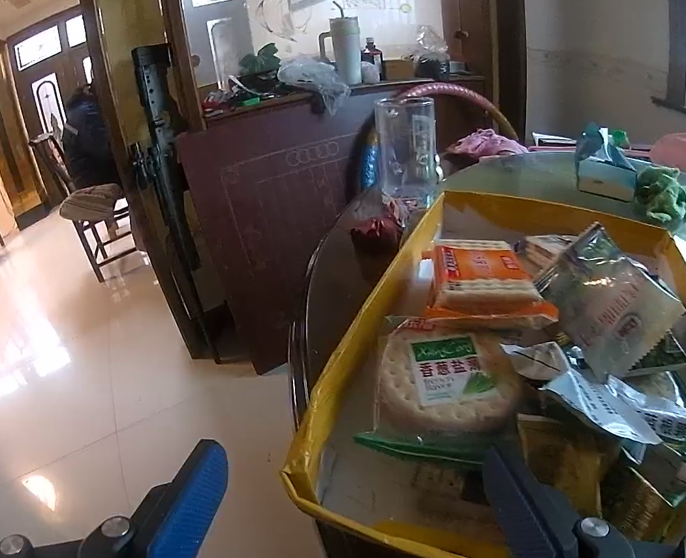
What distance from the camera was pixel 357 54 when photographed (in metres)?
1.253

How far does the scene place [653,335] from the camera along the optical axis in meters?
0.170

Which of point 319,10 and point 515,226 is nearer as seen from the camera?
point 515,226

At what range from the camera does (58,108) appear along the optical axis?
3605 mm

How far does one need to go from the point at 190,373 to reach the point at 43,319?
132.1 cm

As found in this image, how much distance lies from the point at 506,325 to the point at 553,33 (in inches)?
80.59

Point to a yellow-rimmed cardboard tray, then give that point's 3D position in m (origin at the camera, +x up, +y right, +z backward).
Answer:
(399, 261), at (0.012, 0.037, -0.269)

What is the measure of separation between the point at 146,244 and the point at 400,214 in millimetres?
999

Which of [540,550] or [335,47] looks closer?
[540,550]

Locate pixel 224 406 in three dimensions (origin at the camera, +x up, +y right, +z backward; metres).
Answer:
(-0.404, -0.389, -1.220)

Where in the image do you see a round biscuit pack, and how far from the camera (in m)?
[444,379], 0.179 m

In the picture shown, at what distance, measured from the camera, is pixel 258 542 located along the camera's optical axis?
81.7 cm

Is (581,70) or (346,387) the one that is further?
(581,70)

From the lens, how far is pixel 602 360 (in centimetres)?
18.3

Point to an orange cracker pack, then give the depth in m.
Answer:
[480, 280], 0.211 m

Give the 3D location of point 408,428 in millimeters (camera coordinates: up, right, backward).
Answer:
(-63, 28, -162)

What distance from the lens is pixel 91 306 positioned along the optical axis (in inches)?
74.46

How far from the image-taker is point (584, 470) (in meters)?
0.119

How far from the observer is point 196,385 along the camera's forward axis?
1.312 meters

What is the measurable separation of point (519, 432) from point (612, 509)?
57mm

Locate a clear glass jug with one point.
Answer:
(406, 149)
